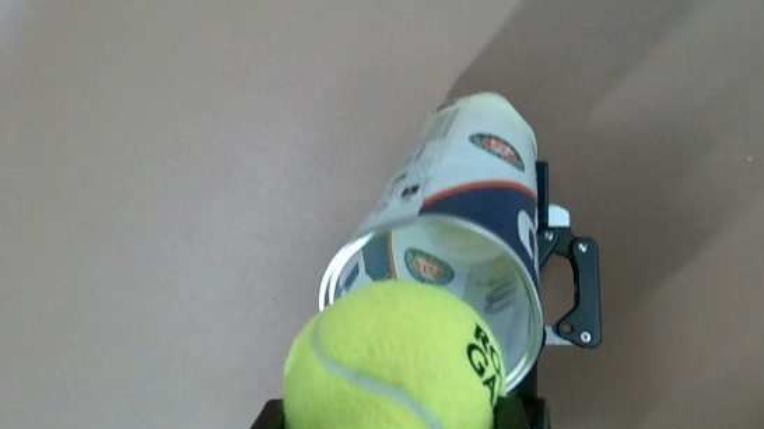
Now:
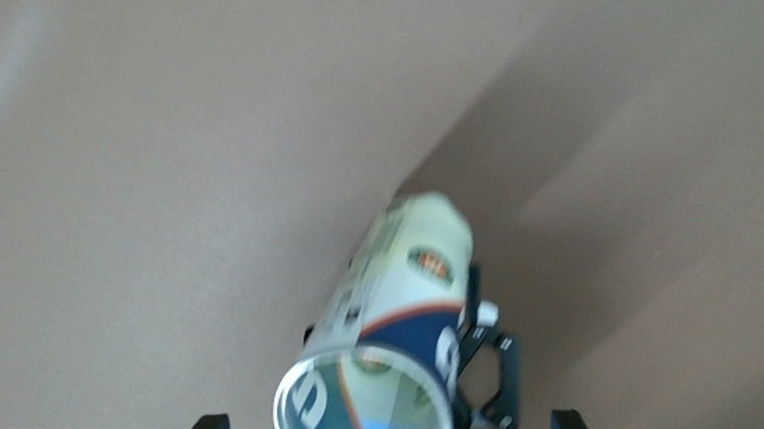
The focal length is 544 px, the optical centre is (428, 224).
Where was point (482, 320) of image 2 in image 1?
[553, 222]
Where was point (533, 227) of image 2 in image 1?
[605, 127]
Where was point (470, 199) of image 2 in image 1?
[532, 97]
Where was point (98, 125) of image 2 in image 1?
[122, 35]
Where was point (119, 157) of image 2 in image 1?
[146, 71]
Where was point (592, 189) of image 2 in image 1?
[674, 78]
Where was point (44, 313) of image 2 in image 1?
[82, 251]
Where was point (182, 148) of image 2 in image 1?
[212, 56]
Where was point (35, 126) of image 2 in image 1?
[57, 41]
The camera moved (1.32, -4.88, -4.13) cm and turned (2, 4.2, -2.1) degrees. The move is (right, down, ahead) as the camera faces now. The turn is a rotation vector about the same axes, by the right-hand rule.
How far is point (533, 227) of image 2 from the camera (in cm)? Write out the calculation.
Match in image 1: (605, 127)
Lens distortion: small
With the camera's turn undone = (605, 127) rotated by (-2, -4.2, 2.1) degrees = (564, 154)
Parallax in y = 154 − 227 = -73 px
Pixels from centre = 154 − 224 = -70 px
Depth = (focal length × move down − pixels from centre × move ahead) / parallax = (544 × (-4.88) − (-70) × (-4.13)) / (-73) = (-2654.72 − 289.1) / (-73) = -2943.82 / (-73) = 40.3 cm
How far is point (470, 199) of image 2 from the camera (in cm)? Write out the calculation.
Match in image 1: (532, 97)
Lens distortion: small
With the camera's turn undone = (532, 97) rotated by (-2, -4.2, 2.1) degrees = (495, 121)
Parallax in y = 121 − 199 = -78 px
Pixels from centre = 121 − 224 = -103 px
Depth = (focal length × move down − pixels from centre × move ahead) / parallax = (544 × (-4.88) − (-103) × (-4.13)) / (-78) = (-2654.72 − 425.39) / (-78) = -3080.11 / (-78) = 39.5 cm
